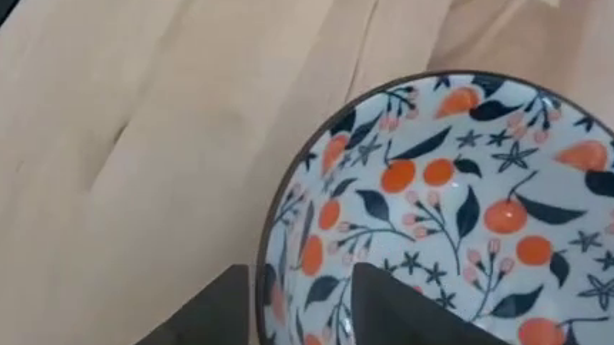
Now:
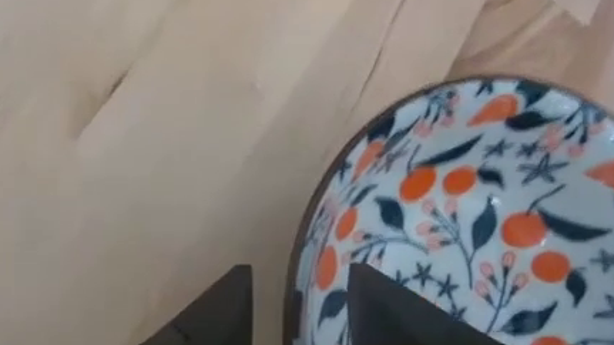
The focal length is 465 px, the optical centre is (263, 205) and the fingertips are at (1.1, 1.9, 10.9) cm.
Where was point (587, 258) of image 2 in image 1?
[567, 240]
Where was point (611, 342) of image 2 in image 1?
[595, 320]
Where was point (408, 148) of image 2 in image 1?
[380, 142]
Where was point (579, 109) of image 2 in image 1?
[536, 96]
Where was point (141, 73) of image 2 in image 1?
[140, 120]
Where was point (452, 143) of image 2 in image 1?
[423, 136]
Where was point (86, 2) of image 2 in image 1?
[84, 64]
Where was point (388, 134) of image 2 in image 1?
[351, 128]
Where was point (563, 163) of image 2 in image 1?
[532, 149]
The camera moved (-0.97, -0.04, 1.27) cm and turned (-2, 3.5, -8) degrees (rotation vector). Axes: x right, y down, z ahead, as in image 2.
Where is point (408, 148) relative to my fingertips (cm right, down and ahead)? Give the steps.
Match in image 1: (380, 142)
Lens distortion: small
Without the rotation = (380, 142) rotated by (2, -3.5, 8) degrees = (359, 141)
Parallax in x = 359 − 408 = -49 px
Pixels from centre = 359 − 263 = 96 px
Depth = (focal length × move right − pixels from centre × move ahead) / parallax = (465 × (-0.97) − 96 × 1.27) / (-49) = (-451.05 − 121.92) / (-49) = -572.97 / (-49) = 11.7 cm
Right of the camera = (x − centre x) × depth / focal length = (408 − 263) × 11.7 / 465 = 3.6 cm
Down from the camera = (y − centre y) × depth / focal length = (148 − 205) × 11.7 / 465 = -1.4 cm
From the fingertips = (right, down, depth) − fingertips = (3.6, -1.4, 11.7) − (1.1, 1.9, 10.9) = (2.5, -3.3, 0.8) cm
Between the fingers? no
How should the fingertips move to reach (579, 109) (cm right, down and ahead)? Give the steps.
Match in image 1: (536, 96)
Lens distortion: small
Without the rotation = (536, 96) rotated by (2, -3.5, 8) degrees = (514, 119)
Parallax in x = 514 − 579 = -65 px
Pixels from centre = 514 − 263 = 251 px
Depth = (focal length × move right − pixels from centre × move ahead) / parallax = (465 × (-0.97) − 251 × 1.27) / (-65) = (-451.05 − 318.77) / (-65) = -769.82 / (-65) = 11.8 cm
Right of the camera = (x − centre x) × depth / focal length = (579 − 263) × 11.8 / 465 = 8.0 cm
Down from the camera = (y − centre y) × depth / focal length = (109 − 205) × 11.8 / 465 = -2.4 cm
From the fingertips = (right, down, depth) − fingertips = (8.0, -2.4, 11.8) − (1.1, 1.9, 10.9) = (6.9, -4.3, 0.9) cm
Between the fingers? no
